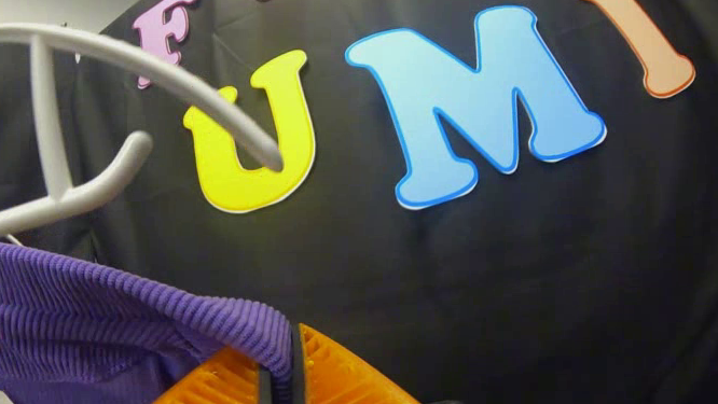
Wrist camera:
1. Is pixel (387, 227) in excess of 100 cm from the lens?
nope
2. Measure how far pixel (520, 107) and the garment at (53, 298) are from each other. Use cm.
roughly 51.1 cm
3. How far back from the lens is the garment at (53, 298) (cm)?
roughly 9.0 cm
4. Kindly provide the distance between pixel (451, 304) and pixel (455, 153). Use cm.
roughly 22.5 cm
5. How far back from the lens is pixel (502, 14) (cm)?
roughly 43.3 cm
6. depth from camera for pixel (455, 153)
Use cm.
roughly 44.2 cm
